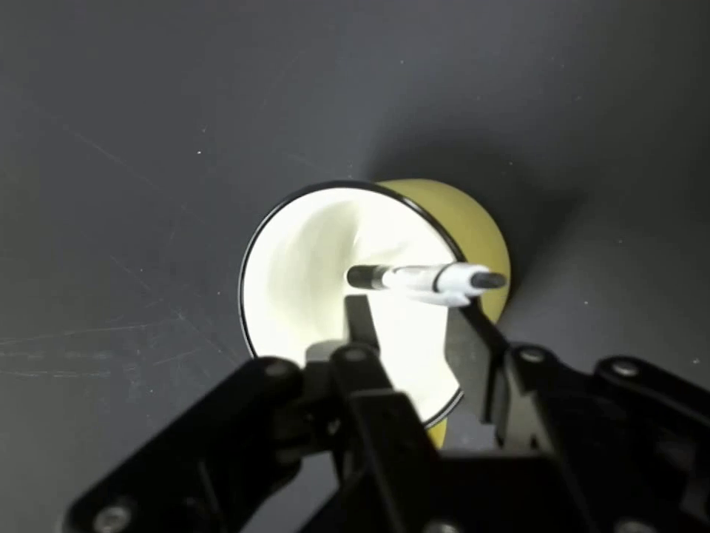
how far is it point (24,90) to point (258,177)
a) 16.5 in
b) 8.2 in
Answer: b
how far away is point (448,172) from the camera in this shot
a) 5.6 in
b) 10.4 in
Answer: b
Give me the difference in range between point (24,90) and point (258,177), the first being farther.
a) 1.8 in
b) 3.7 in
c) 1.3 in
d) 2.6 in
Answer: d
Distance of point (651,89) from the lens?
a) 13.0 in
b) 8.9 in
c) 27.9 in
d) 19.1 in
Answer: b
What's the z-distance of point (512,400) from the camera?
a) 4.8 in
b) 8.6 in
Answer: a
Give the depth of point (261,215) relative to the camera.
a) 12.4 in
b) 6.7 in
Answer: a
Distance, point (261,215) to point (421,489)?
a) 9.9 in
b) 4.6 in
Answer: a
